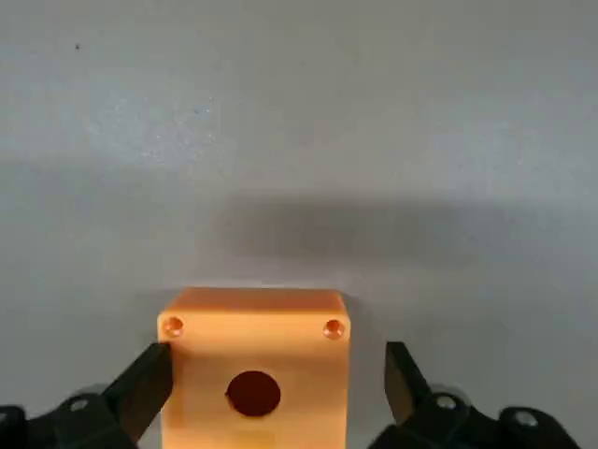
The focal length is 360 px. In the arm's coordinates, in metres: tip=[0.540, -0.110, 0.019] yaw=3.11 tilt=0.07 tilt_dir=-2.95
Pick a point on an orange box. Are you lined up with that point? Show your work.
Orange box: pixel (260, 354)
Going straight down, the gripper lands at: (281, 347)
Gap right in the image: about -0.009 m
Gap up in the image: about 0.002 m
Image right, in the arm's axes = (cos(yaw), sin(yaw)) = (cos(3.11), sin(3.11)) = (-1.000, 0.032)
Image up, in the arm's axes = (-sin(yaw), cos(yaw)) = (-0.032, -1.000)
Move = gap right * image right + gap up * image up = -0.009 * (-1.000, 0.032) + 0.002 * (-0.032, -1.000) = (0.009, -0.002) m
New position = tip + move = (0.540, -0.110) + (0.009, -0.002) = (0.549, -0.112) m
Distance to move = sqrt(0.009^2 + (-0.002)^2) = 0.009 m
Lined up (within 0.02 m)? 0.009 < 0.02, so yes
